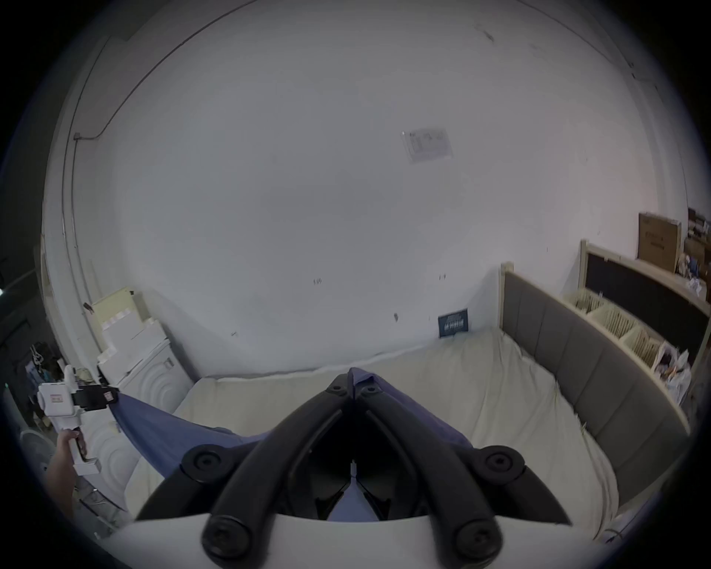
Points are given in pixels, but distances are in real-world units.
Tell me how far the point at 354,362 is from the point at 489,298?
32.38 inches

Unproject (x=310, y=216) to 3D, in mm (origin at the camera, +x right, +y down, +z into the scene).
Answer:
(-209, -314, 925)

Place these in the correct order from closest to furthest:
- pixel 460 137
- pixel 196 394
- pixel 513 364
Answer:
pixel 513 364, pixel 460 137, pixel 196 394

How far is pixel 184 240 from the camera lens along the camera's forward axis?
96.9 centimetres

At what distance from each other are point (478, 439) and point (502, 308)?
703 millimetres

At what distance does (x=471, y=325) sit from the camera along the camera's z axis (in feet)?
3.516

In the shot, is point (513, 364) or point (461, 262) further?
point (461, 262)

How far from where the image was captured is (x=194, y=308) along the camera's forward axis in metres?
1.110

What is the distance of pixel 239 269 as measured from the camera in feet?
3.334

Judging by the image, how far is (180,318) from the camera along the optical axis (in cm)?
114.4

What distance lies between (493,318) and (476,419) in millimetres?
694

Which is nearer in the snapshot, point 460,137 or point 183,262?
point 460,137

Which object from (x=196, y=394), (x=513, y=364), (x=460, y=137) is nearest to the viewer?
(x=513, y=364)

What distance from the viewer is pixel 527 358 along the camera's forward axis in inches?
25.61

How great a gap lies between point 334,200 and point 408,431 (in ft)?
3.119

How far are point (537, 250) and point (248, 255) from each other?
63.90 inches

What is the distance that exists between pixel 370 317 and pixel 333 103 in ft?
3.552

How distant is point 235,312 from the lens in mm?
1101

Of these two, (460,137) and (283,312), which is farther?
(283,312)

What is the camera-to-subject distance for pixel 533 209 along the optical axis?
33.30 inches

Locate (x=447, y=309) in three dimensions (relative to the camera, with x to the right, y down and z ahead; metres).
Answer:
(0.490, 0.131, 1.047)

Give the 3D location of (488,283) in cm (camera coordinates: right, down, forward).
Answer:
(71.8, -0.7, 99.3)

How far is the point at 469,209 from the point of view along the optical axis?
881mm
